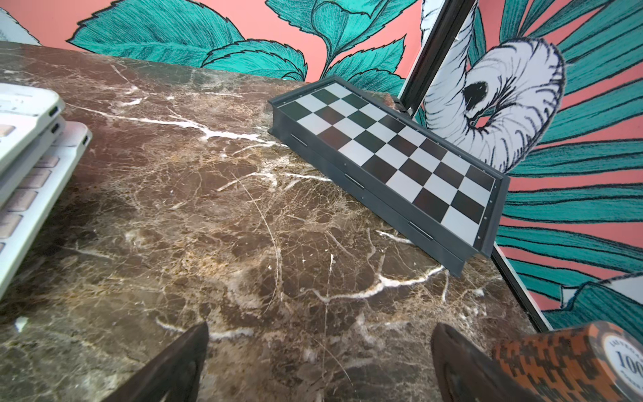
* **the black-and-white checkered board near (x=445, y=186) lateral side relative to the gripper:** right
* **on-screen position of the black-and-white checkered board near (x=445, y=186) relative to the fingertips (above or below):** above
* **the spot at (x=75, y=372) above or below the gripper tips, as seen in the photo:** below
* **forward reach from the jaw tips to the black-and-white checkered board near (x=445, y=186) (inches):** 5.6
